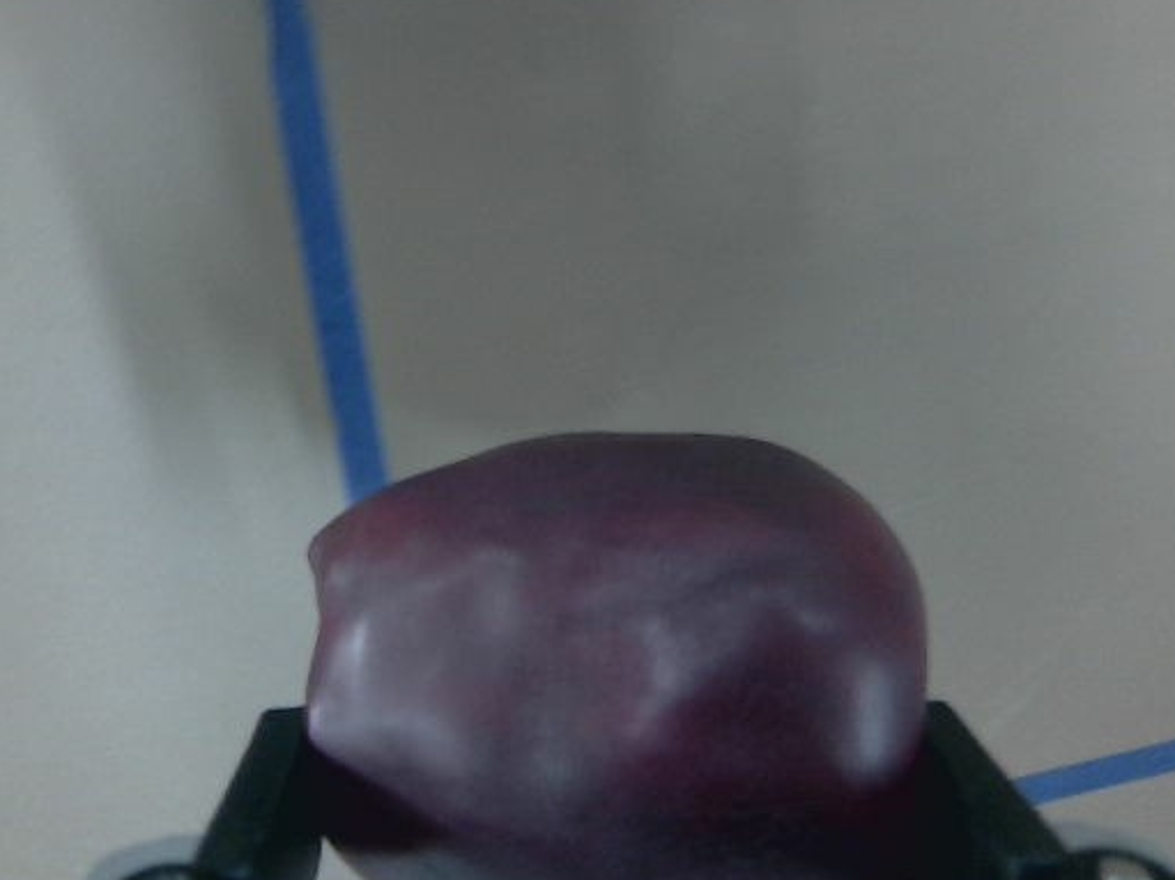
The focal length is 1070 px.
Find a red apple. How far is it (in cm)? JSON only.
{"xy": [619, 662], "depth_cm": 12.8}
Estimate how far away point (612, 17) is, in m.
0.216
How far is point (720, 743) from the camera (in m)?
0.128
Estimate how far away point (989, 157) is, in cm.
23.4
